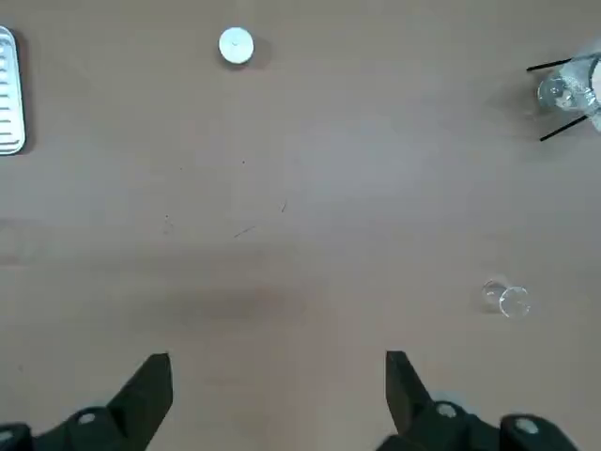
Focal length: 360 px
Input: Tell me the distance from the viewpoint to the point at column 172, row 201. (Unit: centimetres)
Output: About 60.3 cm.
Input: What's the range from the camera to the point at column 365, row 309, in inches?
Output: About 24.4 in.
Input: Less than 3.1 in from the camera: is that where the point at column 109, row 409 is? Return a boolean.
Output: False
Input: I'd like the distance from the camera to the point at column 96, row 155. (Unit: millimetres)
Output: About 596 mm.
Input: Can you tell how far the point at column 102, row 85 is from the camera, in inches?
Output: About 23.2 in.
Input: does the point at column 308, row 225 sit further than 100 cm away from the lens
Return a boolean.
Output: False
